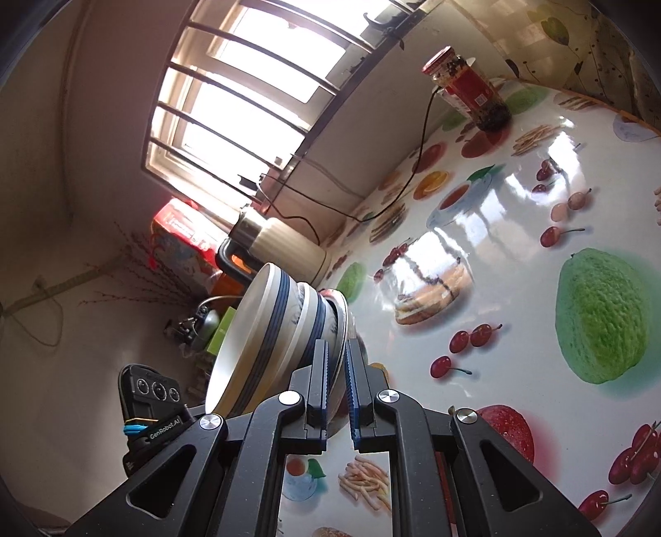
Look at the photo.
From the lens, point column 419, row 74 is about 391 mm away.
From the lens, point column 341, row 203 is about 690 mm away.
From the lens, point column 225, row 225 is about 846 mm away.
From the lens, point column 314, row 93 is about 544 mm away.
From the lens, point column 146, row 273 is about 1009 mm away.
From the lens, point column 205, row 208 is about 810 mm away.
